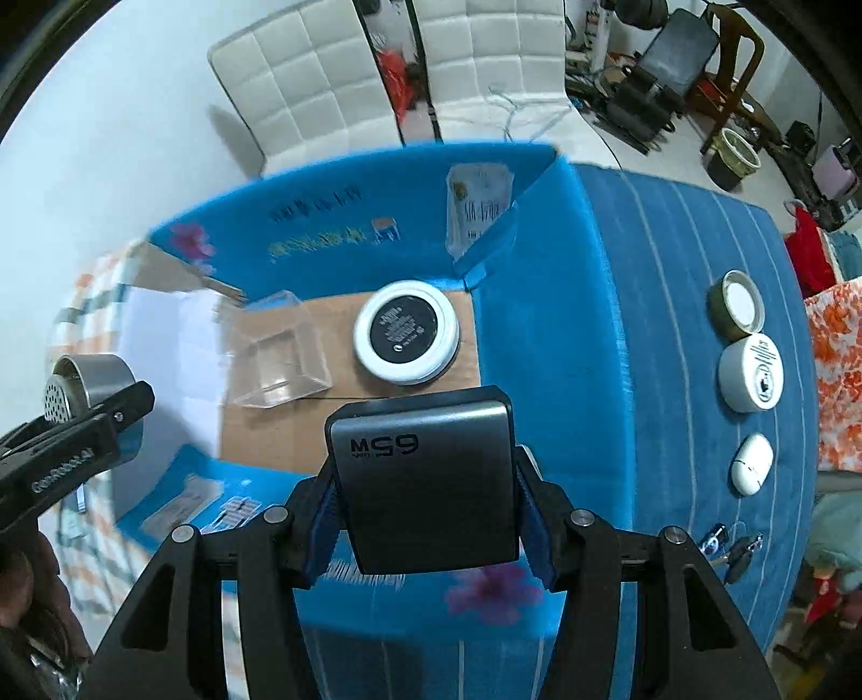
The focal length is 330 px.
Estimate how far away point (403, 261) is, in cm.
23.6
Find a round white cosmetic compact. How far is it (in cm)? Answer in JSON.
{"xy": [405, 329], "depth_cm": 22.0}
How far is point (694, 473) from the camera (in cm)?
19.8
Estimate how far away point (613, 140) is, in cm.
107.4
